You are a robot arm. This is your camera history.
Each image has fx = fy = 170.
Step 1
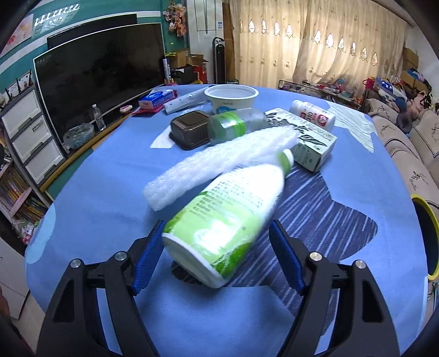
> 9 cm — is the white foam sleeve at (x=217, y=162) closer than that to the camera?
No
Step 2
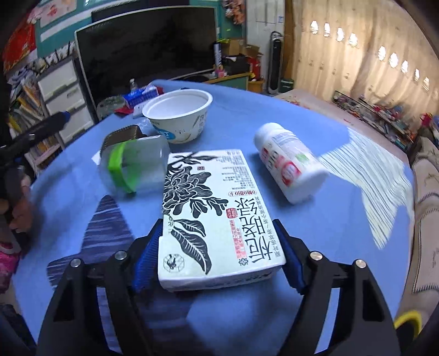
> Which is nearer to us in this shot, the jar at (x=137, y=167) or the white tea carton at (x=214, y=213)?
The white tea carton
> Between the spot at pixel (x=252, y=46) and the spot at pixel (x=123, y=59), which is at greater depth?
The spot at pixel (x=252, y=46)
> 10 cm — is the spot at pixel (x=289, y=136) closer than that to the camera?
No
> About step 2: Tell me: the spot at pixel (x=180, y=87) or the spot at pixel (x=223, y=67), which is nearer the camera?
The spot at pixel (x=180, y=87)
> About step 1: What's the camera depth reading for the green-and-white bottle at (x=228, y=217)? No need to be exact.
About 9 cm
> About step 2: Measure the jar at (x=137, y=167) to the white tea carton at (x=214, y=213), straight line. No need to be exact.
About 10 cm
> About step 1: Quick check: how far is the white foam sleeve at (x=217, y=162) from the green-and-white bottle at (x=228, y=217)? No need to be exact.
About 5 cm
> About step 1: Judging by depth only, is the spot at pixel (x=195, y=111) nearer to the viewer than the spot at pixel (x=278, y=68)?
Yes
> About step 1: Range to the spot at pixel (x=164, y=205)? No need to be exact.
About 13 cm
